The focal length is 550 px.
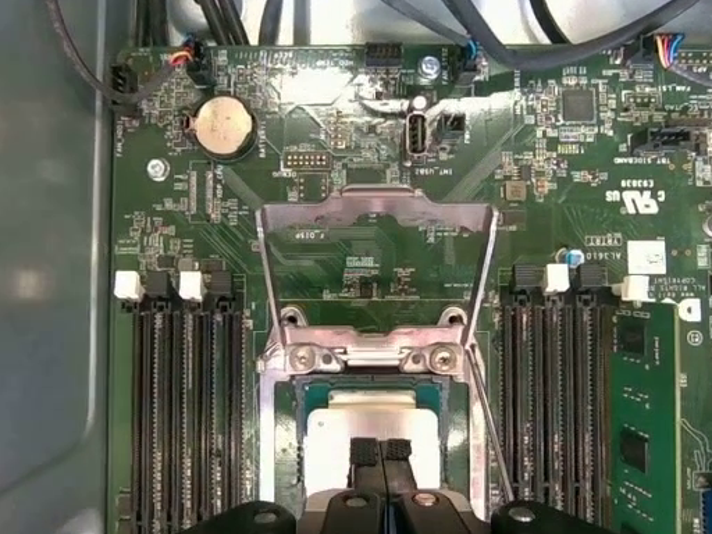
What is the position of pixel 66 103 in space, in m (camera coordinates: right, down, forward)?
(-0.088, -0.050, 0.164)

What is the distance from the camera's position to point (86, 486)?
0.178 meters

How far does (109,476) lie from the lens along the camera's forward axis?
0.614ft

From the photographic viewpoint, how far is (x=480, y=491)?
0.612 feet

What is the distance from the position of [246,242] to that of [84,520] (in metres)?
0.104

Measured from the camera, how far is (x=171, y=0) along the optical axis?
0.207m

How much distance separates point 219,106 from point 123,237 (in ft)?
0.184

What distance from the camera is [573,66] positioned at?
0.191 meters

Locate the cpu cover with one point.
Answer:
(374, 203)

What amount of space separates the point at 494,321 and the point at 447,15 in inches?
4.54

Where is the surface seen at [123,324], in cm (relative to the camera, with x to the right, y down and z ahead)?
(-7.9, 2.0, 18.7)

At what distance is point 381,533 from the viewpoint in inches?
4.08

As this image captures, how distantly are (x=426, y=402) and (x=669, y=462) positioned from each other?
0.071 m

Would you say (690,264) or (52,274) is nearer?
(52,274)

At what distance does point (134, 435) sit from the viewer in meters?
0.185

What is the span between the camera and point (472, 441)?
186mm

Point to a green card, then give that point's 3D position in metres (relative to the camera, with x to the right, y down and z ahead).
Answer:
[644,424], at (0.086, 0.047, 0.166)

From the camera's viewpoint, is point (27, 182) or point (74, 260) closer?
point (27, 182)
